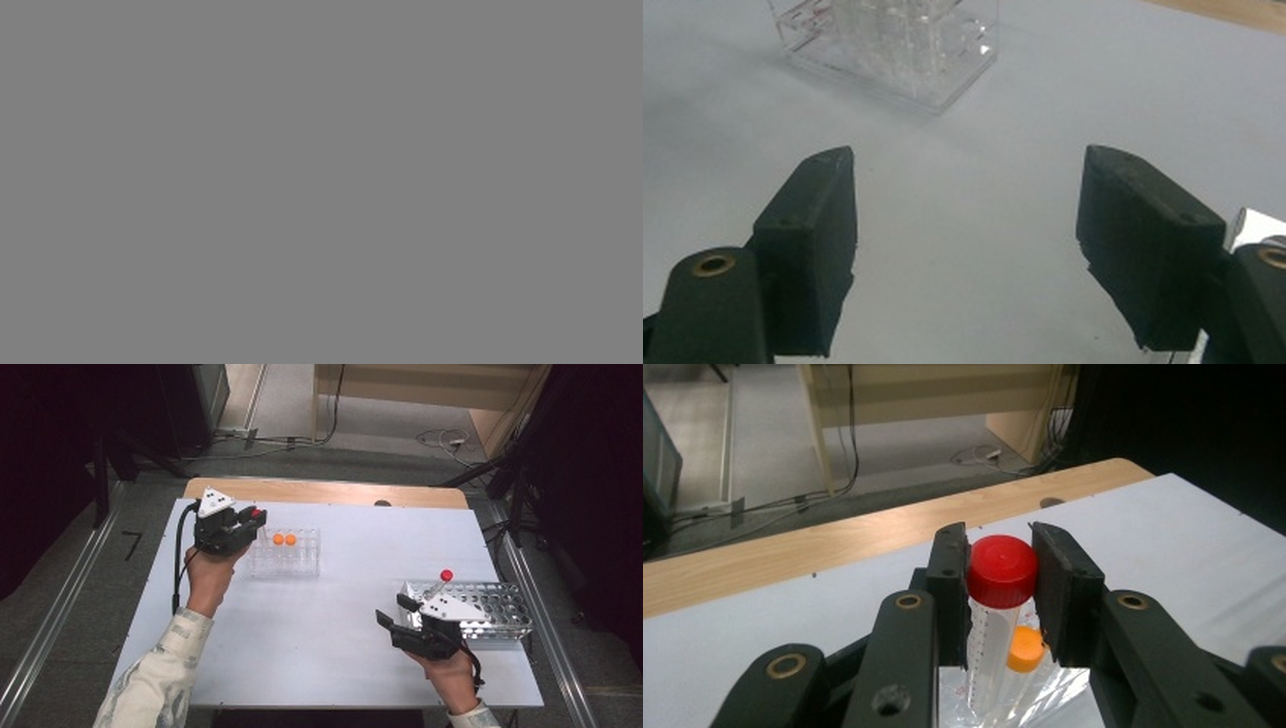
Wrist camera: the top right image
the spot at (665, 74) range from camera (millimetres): 351
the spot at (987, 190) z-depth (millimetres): 265
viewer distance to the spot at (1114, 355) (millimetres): 201
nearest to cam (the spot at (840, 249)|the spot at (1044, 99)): spot at (840, 249)
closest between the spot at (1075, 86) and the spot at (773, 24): spot at (1075, 86)
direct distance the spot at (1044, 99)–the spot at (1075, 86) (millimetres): 27
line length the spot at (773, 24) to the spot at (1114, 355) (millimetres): 384
